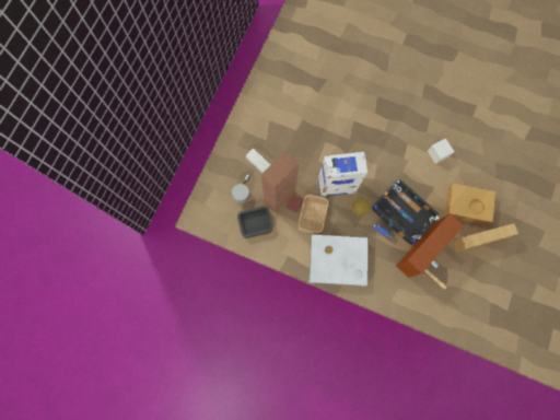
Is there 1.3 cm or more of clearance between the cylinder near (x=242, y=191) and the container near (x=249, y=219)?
Yes.
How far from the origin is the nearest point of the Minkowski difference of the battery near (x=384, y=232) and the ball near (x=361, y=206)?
2.9 cm.
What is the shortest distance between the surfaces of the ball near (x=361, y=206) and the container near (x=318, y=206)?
5.4 cm.
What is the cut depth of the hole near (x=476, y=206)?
0.8 cm.
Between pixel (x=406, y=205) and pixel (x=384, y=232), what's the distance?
8.6 cm.
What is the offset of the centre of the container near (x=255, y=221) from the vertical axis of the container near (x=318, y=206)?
13.1 cm.
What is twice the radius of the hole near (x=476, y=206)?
3.6 cm.
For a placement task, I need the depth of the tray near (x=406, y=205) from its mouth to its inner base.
1.9 cm.
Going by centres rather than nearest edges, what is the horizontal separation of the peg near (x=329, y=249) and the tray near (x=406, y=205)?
19.8 cm.
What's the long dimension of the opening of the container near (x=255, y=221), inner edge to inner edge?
6.1 cm.
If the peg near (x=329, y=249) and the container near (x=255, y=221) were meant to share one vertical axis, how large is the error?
17.4 cm.
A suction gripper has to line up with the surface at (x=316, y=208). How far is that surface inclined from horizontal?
0 deg.
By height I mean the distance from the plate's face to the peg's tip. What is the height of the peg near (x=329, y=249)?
0.6 cm.
